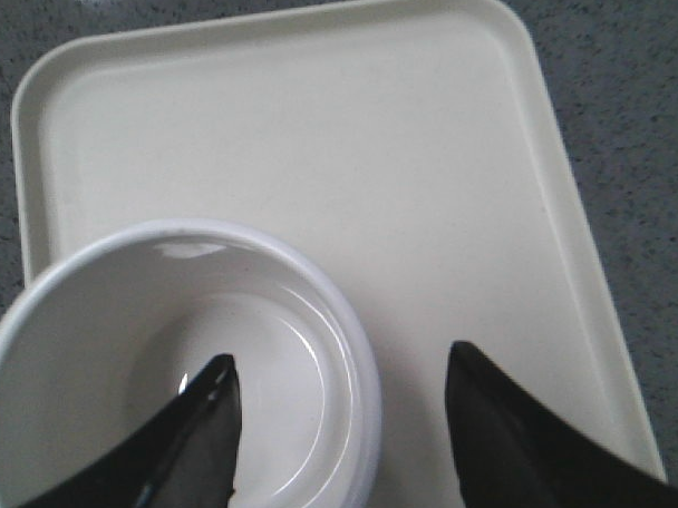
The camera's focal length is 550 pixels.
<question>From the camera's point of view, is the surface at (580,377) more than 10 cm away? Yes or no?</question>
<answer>Yes.</answer>
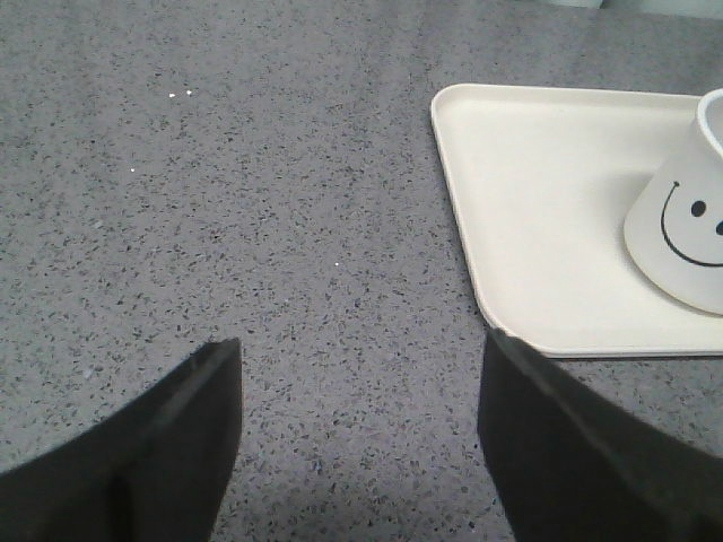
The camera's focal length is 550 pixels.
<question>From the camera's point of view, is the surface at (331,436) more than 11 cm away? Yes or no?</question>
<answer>Yes.</answer>
